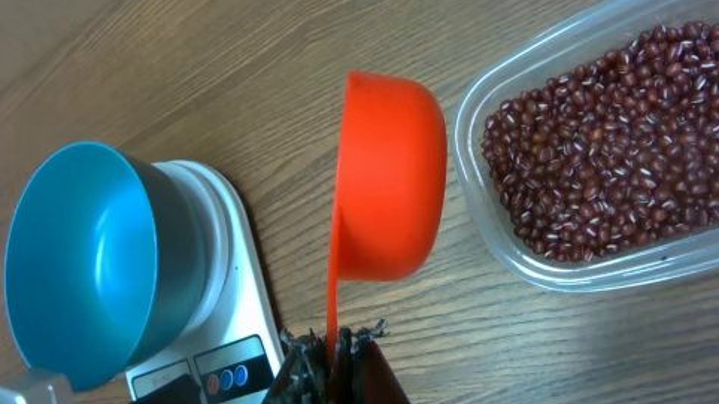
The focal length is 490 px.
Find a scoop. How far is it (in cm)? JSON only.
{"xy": [391, 160], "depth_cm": 9.8}
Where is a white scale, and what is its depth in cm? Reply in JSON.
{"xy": [225, 349], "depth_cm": 35.6}
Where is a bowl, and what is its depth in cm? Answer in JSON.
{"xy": [106, 257], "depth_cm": 39.7}
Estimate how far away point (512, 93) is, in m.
0.25
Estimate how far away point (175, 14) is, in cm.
46.0
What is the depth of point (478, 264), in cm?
30.0
